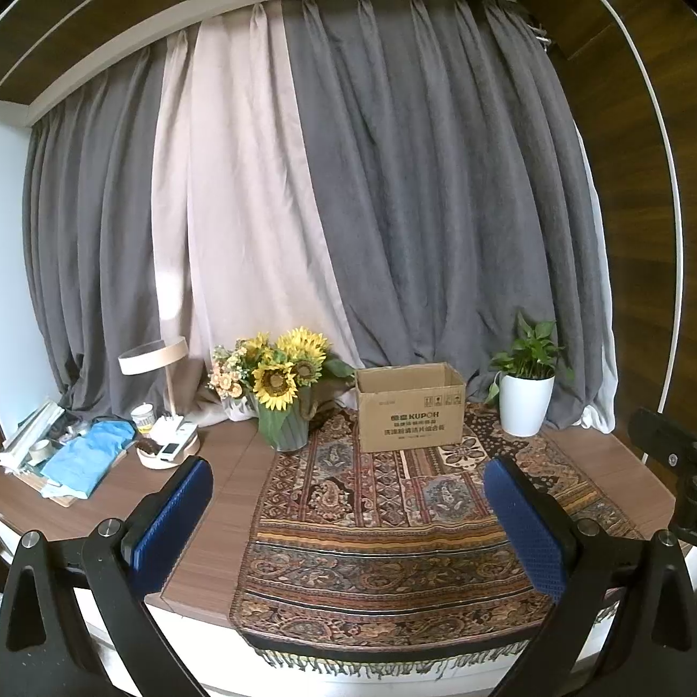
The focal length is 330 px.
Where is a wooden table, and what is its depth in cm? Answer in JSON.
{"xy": [223, 477], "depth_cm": 64.6}
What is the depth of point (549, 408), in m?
0.716
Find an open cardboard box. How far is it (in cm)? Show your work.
Position in the image: (409, 413)
Opposite edges: (358, 411), (465, 402)
Span in the image = √((465 − 358)² + (411 − 402)²) = 107 px
Real span ≈ 22.9 cm
Distance = focal length × real span / span in the image = 330 × 22.9 / 107 = 70.6 cm
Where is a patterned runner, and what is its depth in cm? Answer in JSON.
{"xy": [379, 531], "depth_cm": 48.6}
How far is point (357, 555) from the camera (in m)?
0.439
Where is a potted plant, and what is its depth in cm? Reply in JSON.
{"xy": [526, 384], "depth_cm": 63.9}
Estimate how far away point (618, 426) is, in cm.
59.6
